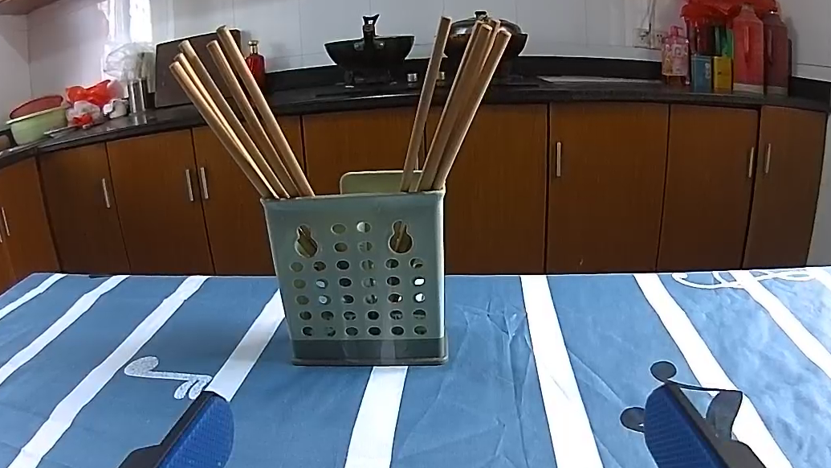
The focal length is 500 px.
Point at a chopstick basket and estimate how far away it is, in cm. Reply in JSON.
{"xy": [358, 259], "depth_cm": 36.2}
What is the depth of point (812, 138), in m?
1.474
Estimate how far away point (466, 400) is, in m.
0.351
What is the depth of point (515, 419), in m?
0.329
